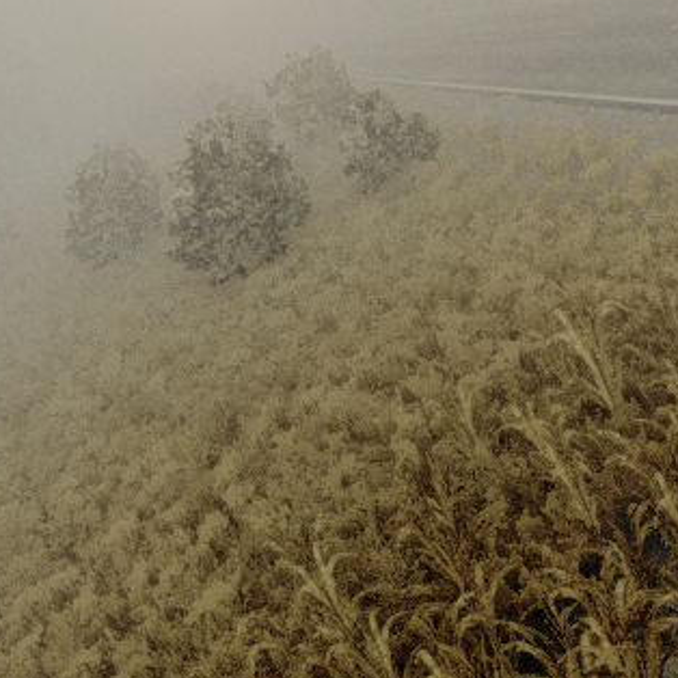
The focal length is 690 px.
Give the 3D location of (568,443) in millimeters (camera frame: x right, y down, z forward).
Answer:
(2376, 1011, 8079)

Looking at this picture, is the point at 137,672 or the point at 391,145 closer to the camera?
the point at 137,672

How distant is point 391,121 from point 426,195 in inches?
104

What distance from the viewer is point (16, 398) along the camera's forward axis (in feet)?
53.3

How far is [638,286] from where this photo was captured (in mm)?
10188

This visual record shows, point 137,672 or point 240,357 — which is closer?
point 137,672

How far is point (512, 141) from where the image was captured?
1599cm

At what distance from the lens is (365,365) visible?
11381mm

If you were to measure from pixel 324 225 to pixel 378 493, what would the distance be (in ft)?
30.7

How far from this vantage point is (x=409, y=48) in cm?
3447

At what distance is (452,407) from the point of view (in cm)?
873

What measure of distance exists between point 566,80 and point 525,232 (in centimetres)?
893

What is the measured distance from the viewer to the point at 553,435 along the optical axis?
8.06 m

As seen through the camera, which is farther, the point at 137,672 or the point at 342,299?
the point at 342,299

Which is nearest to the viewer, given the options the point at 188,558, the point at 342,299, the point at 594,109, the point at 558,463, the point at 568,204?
the point at 558,463

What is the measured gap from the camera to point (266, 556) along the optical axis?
8927 mm

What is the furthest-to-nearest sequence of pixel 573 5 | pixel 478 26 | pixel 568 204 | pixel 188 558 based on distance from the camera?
1. pixel 478 26
2. pixel 573 5
3. pixel 568 204
4. pixel 188 558

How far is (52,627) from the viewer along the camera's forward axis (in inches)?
350

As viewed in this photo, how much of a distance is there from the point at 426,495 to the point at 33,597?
19.1 ft

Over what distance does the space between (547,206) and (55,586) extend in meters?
10.9

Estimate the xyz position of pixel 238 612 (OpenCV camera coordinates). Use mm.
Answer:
(-1263, 3147, 8902)

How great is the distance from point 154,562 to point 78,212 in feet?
55.6

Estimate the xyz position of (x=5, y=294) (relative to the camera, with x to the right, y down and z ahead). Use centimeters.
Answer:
(-1402, -184, 2762)
